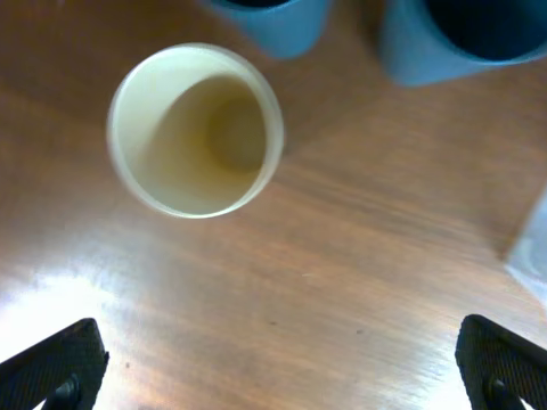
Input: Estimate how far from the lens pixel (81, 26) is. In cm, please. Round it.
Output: Roughly 36 centimetres.
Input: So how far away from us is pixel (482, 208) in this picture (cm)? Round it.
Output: Roughly 35 centimetres.
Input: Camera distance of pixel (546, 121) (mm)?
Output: Roughly 326 millimetres.
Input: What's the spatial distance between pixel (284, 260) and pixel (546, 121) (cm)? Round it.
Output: Roughly 28 centimetres.
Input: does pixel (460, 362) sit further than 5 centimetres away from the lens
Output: Yes.
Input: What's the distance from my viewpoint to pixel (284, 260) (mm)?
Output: Roughly 381 millimetres.
